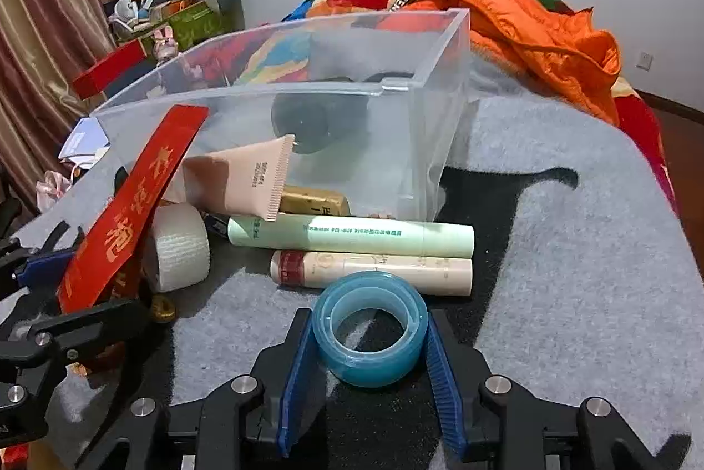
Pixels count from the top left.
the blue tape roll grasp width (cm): 4
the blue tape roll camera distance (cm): 12
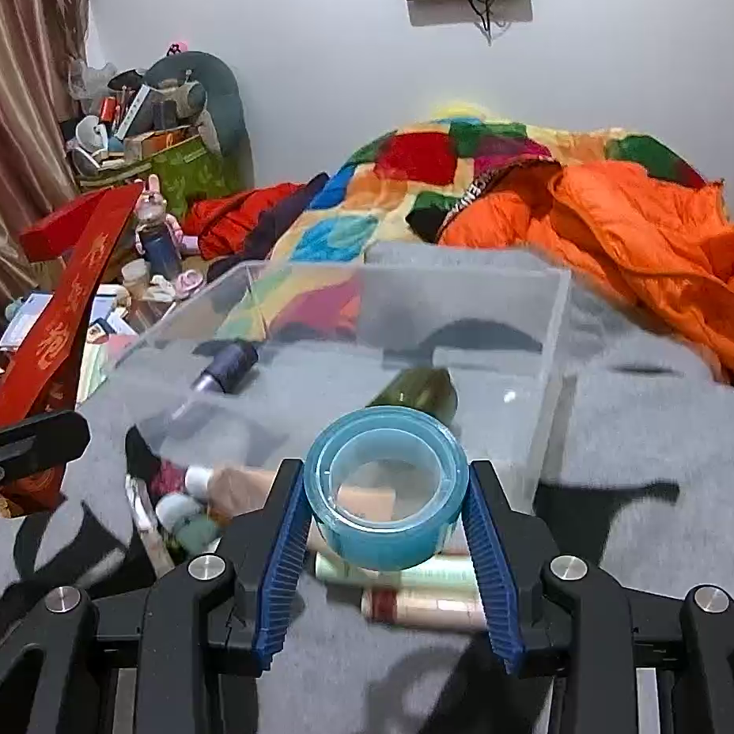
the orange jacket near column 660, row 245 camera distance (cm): 43
